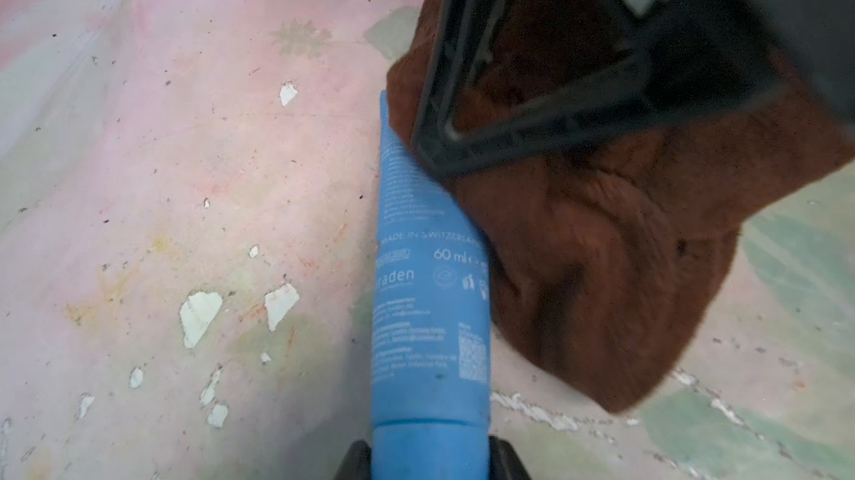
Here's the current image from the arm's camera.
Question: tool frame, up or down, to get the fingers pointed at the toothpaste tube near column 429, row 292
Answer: up

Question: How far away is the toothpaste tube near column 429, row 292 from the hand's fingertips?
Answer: 3.7 centimetres

